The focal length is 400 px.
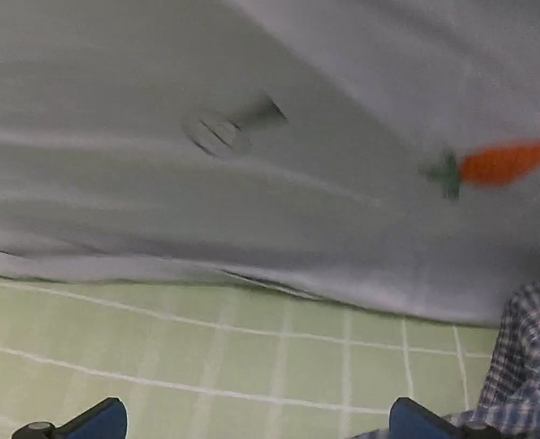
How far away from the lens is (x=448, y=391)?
0.723ft

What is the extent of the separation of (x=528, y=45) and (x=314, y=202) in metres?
0.146

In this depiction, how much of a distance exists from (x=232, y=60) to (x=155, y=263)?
0.507ft

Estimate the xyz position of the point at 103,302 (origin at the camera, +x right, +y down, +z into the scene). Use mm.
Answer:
(-117, 55, 267)

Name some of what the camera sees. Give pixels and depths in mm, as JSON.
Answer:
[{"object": "big white sheet", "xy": [258, 48], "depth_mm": 184}, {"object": "orange carrot", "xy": [504, 163], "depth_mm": 195}]

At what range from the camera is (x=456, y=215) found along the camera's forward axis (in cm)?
22.2

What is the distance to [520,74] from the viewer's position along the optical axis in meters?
0.164

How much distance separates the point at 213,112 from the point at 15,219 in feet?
0.614

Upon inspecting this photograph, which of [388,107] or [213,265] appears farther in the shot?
[213,265]

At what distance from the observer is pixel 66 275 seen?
0.936 ft

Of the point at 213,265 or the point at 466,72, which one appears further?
the point at 213,265

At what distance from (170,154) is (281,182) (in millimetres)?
64

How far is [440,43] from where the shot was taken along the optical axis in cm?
16.6

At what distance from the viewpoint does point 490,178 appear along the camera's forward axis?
0.203 m

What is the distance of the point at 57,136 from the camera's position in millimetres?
230

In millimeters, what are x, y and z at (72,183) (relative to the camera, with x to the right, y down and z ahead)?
(-129, -28, 249)

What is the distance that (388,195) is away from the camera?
222 mm
